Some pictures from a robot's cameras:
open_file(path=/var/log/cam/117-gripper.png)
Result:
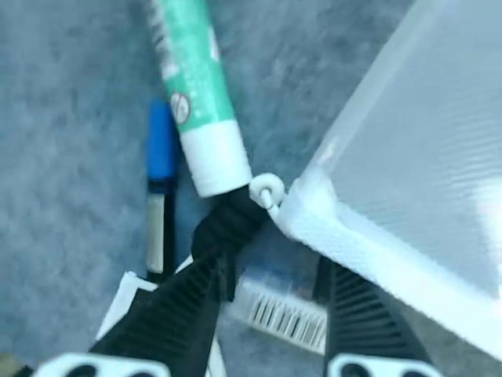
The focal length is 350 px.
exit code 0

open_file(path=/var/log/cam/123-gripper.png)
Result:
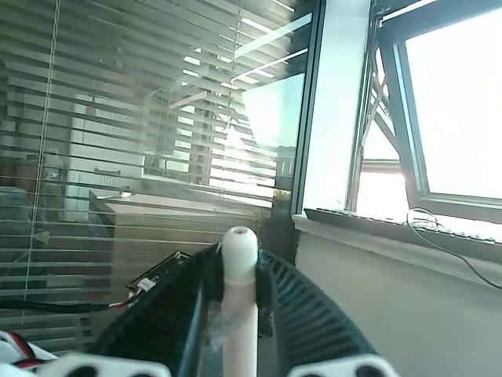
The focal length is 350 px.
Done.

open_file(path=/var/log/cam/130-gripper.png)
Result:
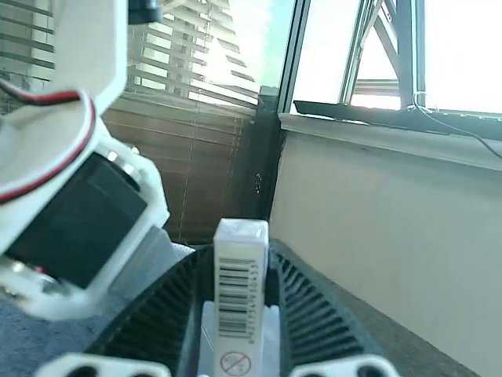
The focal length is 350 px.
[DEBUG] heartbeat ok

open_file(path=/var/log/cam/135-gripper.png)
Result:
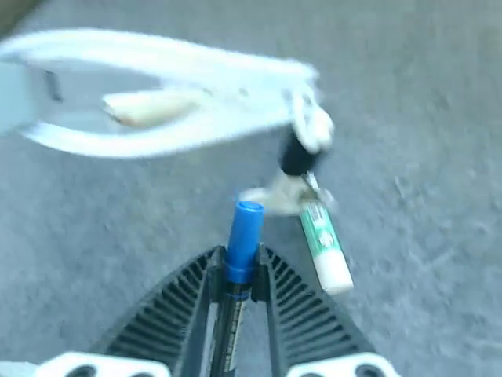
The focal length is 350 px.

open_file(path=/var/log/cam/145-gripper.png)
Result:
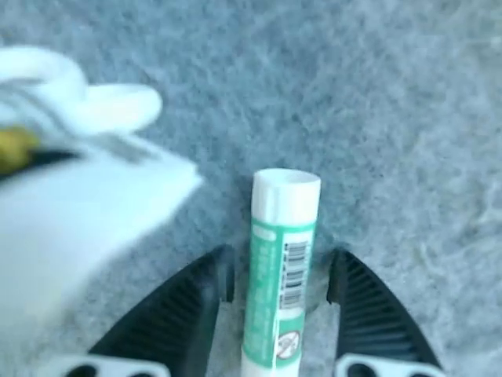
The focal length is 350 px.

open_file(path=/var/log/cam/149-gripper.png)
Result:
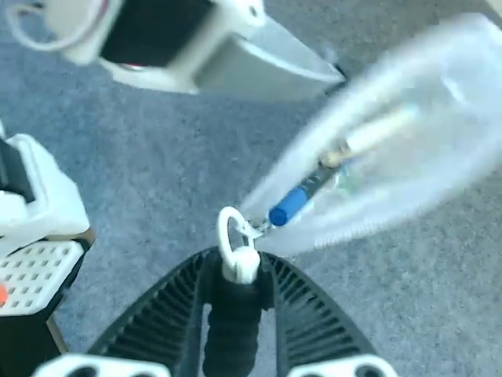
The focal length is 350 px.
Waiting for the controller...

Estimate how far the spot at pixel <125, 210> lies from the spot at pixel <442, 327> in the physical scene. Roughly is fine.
11 inches
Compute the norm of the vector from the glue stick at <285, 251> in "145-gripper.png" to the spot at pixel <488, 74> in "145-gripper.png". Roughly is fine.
3 inches
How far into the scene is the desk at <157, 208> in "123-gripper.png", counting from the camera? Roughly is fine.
27 inches
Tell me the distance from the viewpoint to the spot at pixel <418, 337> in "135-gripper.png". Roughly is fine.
8 inches
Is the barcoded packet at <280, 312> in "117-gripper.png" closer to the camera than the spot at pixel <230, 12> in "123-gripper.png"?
yes
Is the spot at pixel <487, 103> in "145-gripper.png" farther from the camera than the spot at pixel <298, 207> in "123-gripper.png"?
no
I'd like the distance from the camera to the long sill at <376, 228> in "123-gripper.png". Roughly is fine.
22 inches
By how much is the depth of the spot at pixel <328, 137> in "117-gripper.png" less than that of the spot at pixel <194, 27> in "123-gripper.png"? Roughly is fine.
22 inches
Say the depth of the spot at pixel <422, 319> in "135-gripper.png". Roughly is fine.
8 inches
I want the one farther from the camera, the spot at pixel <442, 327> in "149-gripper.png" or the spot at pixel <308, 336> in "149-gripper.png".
the spot at pixel <442, 327> in "149-gripper.png"
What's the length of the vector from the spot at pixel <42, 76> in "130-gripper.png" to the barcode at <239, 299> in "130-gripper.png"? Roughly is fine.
21 inches
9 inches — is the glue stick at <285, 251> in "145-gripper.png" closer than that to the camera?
yes
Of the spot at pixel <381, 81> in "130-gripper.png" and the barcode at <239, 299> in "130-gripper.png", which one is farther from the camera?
the spot at pixel <381, 81> in "130-gripper.png"
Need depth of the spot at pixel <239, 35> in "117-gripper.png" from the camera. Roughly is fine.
5 inches
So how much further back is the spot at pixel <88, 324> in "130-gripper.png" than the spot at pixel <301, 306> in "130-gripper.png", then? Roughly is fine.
12 inches
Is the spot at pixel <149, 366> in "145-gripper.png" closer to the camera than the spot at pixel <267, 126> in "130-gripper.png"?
yes
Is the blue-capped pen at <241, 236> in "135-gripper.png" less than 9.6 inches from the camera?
yes
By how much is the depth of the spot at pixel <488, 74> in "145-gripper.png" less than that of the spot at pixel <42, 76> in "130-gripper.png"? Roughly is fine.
16 inches
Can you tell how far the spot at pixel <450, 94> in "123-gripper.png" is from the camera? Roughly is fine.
31 inches
